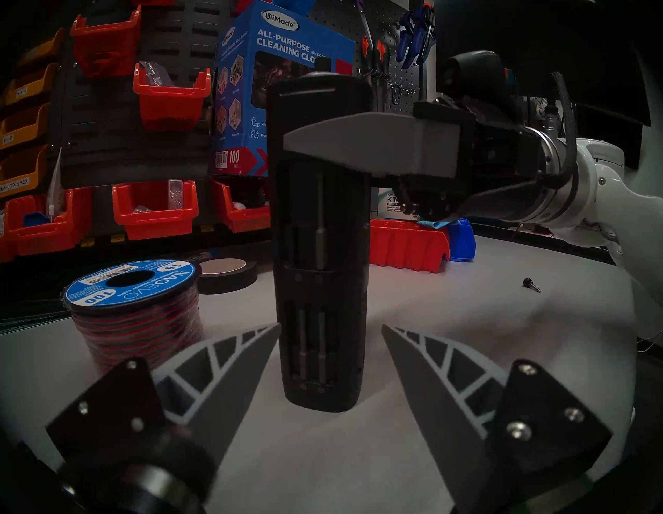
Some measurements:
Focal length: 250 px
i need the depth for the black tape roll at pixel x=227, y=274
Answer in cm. The camera is 34.8 cm from the black tape roll at pixel x=227, y=274.
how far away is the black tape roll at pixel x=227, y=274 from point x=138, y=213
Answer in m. It's about 0.137 m.
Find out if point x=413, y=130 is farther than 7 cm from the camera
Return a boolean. true
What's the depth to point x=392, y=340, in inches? I'd estimate 4.3 in.
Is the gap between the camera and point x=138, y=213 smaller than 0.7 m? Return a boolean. true
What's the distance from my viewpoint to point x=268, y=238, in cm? That's 66.9 cm.
